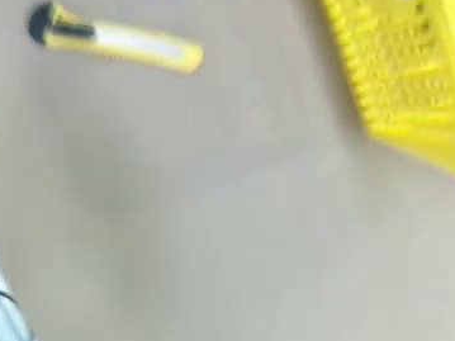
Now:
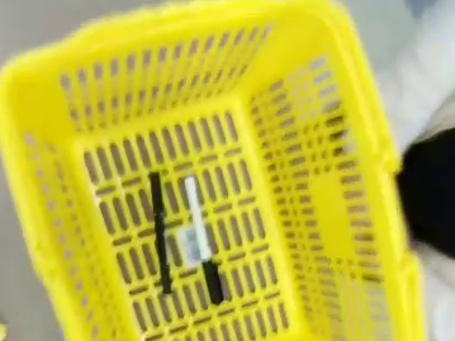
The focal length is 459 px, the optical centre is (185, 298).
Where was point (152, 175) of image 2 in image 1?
out of view
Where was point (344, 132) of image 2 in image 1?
out of view
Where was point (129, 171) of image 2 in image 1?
out of view
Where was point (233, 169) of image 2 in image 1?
out of view
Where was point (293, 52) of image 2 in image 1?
out of view
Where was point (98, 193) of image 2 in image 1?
out of view
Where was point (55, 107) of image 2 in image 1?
out of view
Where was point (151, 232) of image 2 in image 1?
out of view
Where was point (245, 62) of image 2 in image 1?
out of view
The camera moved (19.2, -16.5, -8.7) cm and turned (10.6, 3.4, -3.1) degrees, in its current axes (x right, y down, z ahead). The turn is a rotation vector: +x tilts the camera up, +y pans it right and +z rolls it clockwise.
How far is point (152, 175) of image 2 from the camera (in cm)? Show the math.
In image 1: out of view, so can't triangulate
Depth by eye ≈ 44.9 cm
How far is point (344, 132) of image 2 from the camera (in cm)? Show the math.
In image 1: out of view, so can't triangulate
Depth by eye ≈ 33.0 cm
